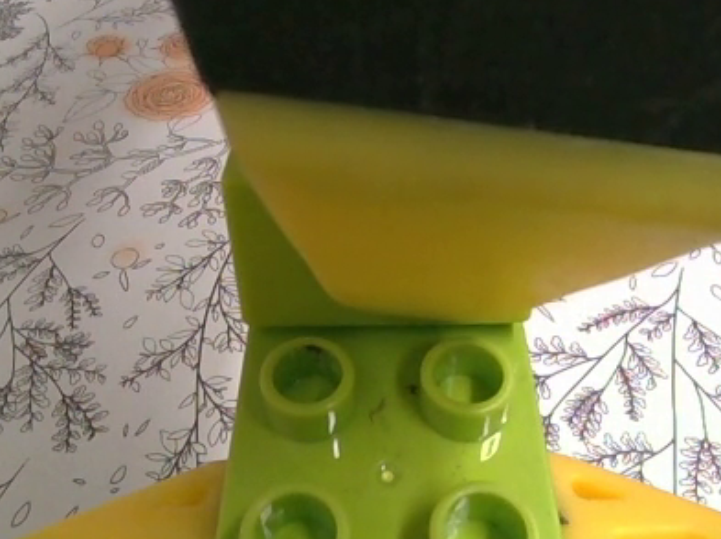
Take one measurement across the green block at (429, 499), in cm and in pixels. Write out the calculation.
True size: about 3.0 cm
Endpoints: (224, 499), (553, 499)
Apparent size = 553 - 224 = 329 px
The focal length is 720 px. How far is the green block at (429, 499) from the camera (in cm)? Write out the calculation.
Distance = focal length * true size / apparent size = 720 * 3.0 / 329 = 6.6 cm
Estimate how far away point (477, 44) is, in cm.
3.8
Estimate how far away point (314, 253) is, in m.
0.061
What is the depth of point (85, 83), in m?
0.311
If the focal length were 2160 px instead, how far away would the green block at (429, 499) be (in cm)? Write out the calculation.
Distance = focal length * true size / apparent size = 2160 * 3.0 / 329 = 19.7 cm
